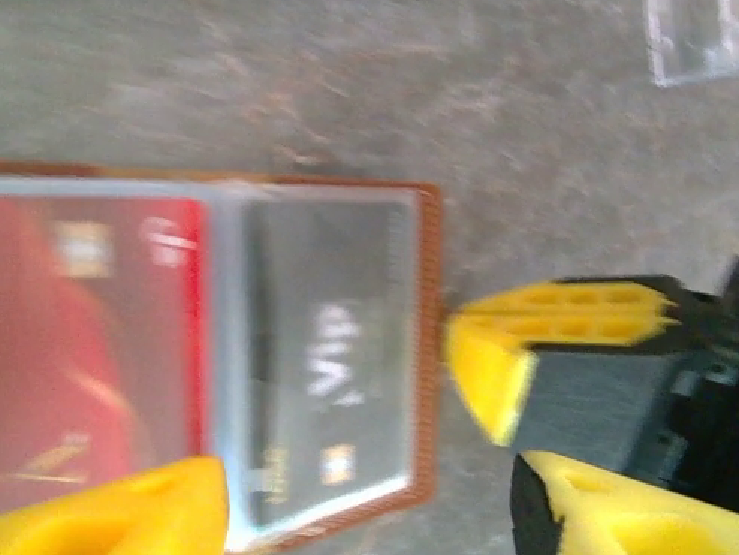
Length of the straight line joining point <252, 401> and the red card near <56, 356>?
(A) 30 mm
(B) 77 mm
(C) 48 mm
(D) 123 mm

C

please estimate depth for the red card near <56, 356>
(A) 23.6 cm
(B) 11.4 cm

B

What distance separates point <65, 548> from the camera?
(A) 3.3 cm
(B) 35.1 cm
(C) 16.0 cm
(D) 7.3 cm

D

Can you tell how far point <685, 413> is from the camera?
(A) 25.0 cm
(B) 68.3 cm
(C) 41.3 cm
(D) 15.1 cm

D

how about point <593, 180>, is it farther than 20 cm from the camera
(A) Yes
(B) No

A

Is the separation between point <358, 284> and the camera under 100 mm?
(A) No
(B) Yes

A

